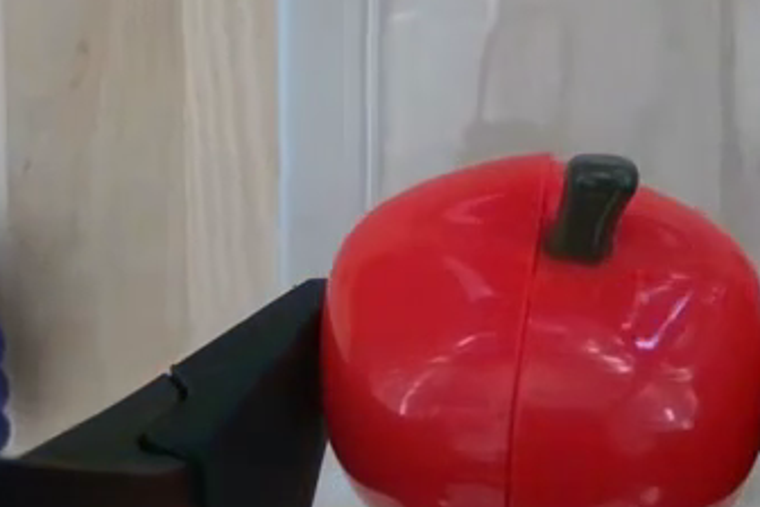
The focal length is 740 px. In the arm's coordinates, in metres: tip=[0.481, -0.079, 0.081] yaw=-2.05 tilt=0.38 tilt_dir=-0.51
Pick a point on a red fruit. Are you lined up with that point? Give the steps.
Red fruit: pixel (550, 336)
Going straight down, the gripper lands at: (550, 322)
Gap right in the picture ≈ -0.004 m
Gap up in the picture ≈ 0.003 m
Picture right, in the arm's axes = (cos(yaw), sin(yaw)) = (cos(-2.05), sin(-2.05)) = (-0.461, -0.887)
Picture up, in the arm's axes = (-sin(yaw), cos(yaw)) = (0.887, -0.461)
Move = gap right × picture right + gap up × picture up = -0.004 × (-0.461, -0.887) + 0.003 × (0.887, -0.461) = (0.005, 0.002) m
Target = tip + move = (0.481, -0.079) + (0.005, 0.002) = (0.486, -0.077) m
Distance to move = √(0.005² + 0.002²) = 0.005 m
Lined up (within 0.02 m)? 0.005 < 0.02, so yes
